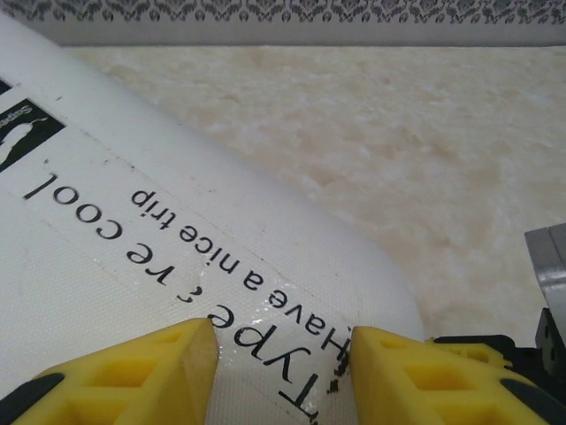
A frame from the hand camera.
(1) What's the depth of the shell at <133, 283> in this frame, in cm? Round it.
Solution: Approx. 11 centimetres.
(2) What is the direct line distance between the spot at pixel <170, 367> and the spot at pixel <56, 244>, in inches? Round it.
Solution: Approx. 3 inches.
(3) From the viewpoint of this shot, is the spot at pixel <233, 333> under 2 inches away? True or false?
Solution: False.
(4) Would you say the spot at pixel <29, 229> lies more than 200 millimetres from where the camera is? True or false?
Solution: False.
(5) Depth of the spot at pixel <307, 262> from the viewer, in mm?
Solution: Approx. 123 millimetres.
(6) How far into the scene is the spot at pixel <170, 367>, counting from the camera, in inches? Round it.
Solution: Approx. 3 inches.
